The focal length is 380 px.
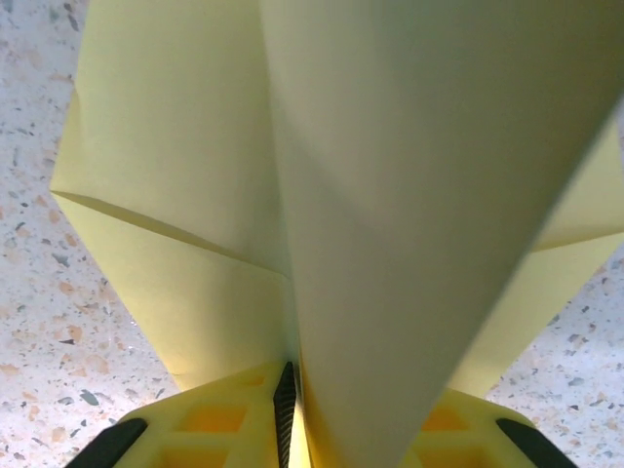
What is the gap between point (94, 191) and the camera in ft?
0.253

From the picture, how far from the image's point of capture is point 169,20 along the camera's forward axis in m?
0.068

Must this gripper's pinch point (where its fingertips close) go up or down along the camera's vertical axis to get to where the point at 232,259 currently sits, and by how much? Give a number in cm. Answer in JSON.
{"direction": "up", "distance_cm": 3.0}

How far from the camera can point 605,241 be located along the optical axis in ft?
0.275

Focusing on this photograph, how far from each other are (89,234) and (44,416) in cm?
5.2

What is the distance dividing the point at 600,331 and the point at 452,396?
50 millimetres

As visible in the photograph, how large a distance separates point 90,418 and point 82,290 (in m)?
0.036

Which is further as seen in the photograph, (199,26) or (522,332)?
(522,332)

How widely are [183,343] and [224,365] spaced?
11mm

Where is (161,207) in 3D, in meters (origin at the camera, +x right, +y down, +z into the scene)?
(-0.031, -0.006, 0.079)

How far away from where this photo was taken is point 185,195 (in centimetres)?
7.8

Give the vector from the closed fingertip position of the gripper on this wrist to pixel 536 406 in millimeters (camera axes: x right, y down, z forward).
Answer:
(57, 9, 5)

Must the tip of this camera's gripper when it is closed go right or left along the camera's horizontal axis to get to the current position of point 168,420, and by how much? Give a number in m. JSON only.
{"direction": "left", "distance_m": 0.025}

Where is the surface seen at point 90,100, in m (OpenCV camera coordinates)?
(-0.042, -0.026, 0.072)

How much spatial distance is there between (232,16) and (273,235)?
0.042 metres

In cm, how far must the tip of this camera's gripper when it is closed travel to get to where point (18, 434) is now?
7.8

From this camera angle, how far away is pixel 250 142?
76 millimetres

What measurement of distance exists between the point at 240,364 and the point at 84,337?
1.45 inches

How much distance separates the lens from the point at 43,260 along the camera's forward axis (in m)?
0.082

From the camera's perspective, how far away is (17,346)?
8.8 centimetres

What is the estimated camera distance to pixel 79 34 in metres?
0.069

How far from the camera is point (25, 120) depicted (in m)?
0.073

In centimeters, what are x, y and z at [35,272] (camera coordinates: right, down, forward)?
(-6.1, 0.8, 8.3)
